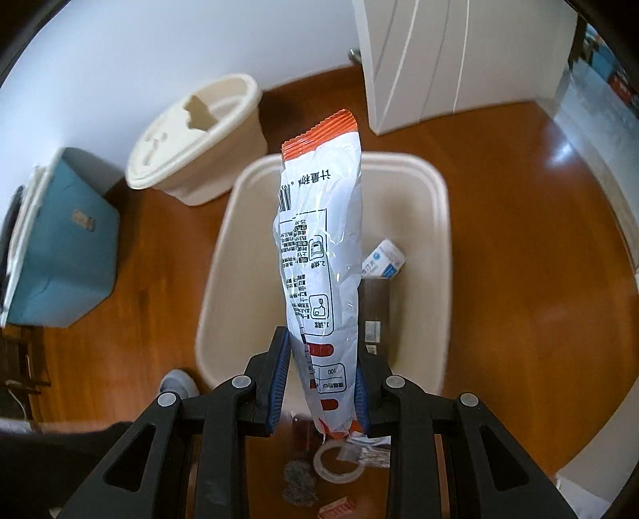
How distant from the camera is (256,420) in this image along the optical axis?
0.210 ft

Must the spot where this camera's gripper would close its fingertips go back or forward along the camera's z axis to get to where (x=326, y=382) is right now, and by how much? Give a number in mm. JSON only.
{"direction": "back", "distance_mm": 35}

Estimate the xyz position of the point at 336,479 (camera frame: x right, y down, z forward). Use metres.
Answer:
(0.037, 0.403, 0.362)

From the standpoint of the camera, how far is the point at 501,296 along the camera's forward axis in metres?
0.395

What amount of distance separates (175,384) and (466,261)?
0.660 metres

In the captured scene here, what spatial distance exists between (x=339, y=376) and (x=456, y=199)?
51.6 centimetres

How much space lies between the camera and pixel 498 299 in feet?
1.297

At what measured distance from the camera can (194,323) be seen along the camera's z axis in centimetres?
51.2

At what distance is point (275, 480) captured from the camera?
0.383 m

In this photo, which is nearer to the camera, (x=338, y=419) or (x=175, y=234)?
(x=338, y=419)

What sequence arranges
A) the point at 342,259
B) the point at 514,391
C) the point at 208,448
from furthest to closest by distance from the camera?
1. the point at 514,391
2. the point at 342,259
3. the point at 208,448

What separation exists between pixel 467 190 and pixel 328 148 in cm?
52.1

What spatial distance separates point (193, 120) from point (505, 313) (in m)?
0.846

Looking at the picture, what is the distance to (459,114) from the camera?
1.715 feet

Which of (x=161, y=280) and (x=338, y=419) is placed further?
(x=161, y=280)

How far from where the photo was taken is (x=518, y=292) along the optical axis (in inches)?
15.22

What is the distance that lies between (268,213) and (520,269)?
0.505 metres

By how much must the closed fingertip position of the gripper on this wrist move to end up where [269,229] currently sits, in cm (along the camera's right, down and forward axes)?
(-6.8, -9.8, 20.6)

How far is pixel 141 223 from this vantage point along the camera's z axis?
0.648 m

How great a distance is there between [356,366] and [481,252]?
467mm

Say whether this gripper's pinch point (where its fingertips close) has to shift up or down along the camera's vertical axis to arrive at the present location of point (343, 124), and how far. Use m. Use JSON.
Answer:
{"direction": "up", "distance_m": 0.097}

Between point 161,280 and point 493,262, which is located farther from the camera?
point 161,280

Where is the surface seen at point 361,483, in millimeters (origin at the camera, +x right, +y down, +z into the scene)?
(86, 411, 353)

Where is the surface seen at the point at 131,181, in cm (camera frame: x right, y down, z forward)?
(-43.4, -21.7, 42.7)

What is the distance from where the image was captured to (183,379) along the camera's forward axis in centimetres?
44.3

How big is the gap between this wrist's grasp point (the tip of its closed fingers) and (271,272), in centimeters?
23.8

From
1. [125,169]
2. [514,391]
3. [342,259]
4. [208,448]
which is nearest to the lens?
[208,448]
